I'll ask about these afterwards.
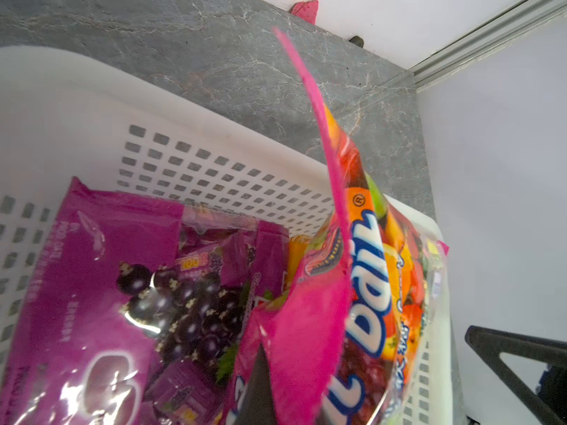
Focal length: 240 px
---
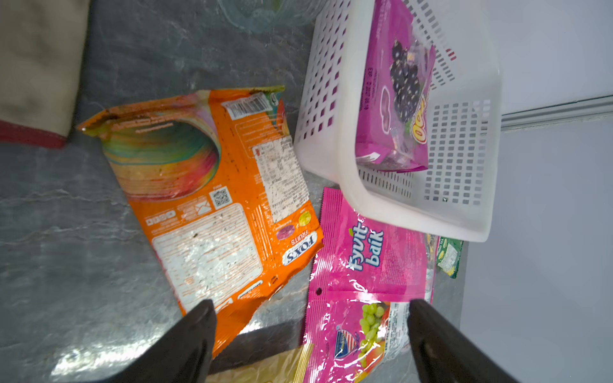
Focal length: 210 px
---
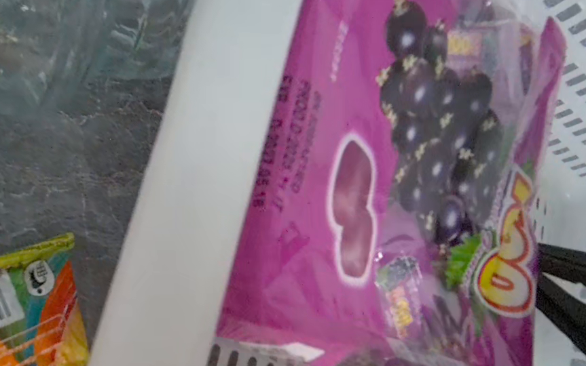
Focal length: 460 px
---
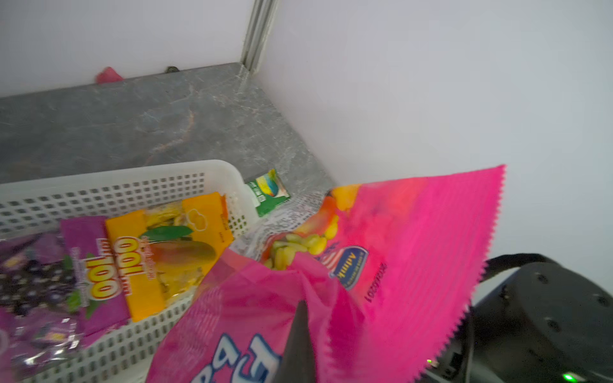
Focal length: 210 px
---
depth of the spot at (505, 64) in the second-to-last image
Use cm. about 18.7 cm
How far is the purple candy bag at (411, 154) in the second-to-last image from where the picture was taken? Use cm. about 15.3 cm
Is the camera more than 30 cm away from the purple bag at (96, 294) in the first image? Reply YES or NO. NO
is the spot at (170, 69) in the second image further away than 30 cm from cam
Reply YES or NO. NO
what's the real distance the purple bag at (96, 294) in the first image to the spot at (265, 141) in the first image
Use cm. about 10.7 cm
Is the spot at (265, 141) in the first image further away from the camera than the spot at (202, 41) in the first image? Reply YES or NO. NO
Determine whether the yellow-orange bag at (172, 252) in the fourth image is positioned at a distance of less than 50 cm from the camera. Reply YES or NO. YES
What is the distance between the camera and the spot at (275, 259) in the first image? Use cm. about 16.8 cm
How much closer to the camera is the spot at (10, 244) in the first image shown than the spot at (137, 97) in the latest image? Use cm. 33.8 cm
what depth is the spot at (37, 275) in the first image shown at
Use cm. about 9.3 cm
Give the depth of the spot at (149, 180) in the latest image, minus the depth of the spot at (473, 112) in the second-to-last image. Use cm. 12.4 cm
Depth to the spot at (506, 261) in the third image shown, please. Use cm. about 17.9 cm
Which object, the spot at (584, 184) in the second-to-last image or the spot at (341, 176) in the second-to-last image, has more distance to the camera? the spot at (584, 184) in the second-to-last image
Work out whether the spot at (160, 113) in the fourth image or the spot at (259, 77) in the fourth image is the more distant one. the spot at (259, 77) in the fourth image
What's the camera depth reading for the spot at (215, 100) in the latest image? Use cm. about 52.6 cm
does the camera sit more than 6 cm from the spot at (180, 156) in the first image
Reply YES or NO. YES
